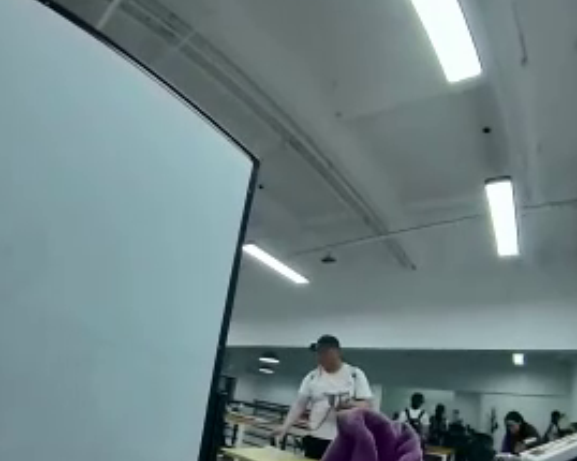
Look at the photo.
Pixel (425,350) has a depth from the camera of 398.8 cm.
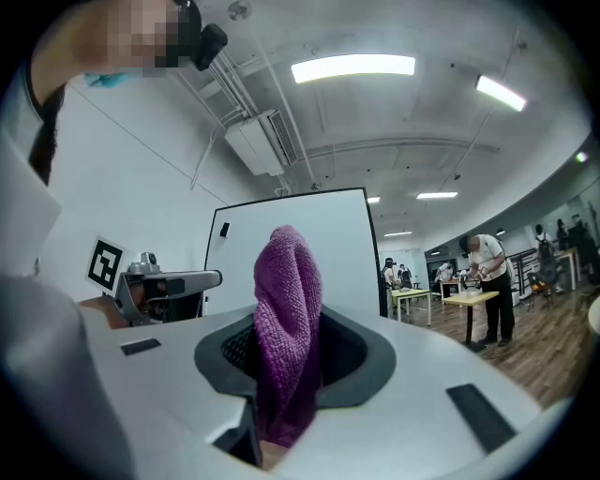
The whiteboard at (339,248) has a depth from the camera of 78.3 cm.
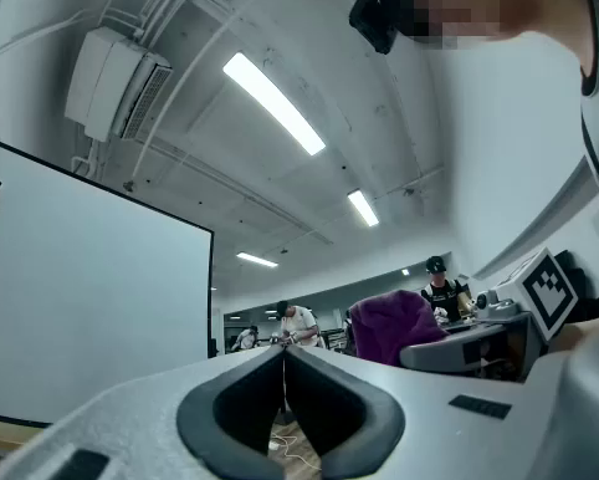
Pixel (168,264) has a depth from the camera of 70.1 cm.
